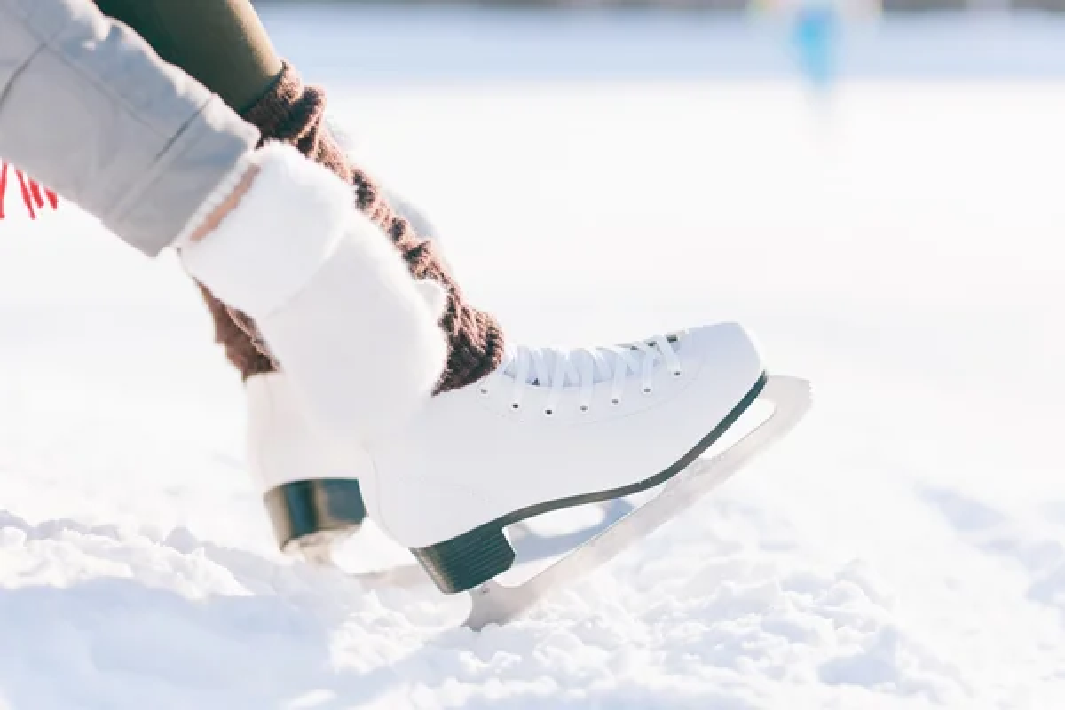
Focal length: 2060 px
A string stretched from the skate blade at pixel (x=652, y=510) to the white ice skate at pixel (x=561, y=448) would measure 7cm.
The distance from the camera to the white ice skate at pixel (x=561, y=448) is 130cm.
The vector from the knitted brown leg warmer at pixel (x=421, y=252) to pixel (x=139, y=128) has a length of 23cm.
